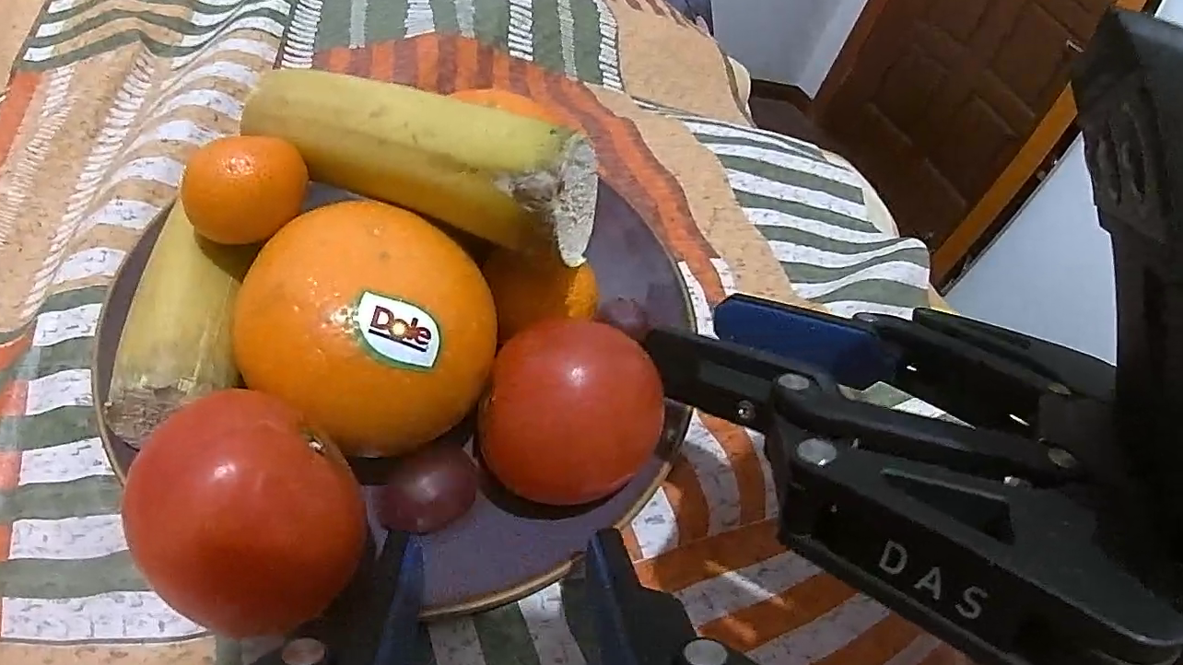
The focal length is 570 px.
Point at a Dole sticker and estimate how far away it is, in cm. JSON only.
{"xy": [364, 325], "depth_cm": 11.4}
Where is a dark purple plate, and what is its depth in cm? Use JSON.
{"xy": [507, 555], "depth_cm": 13.6}
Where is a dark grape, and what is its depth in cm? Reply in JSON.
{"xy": [428, 495], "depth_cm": 13.7}
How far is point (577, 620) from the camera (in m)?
0.135
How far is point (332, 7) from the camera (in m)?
0.276
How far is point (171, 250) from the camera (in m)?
0.136
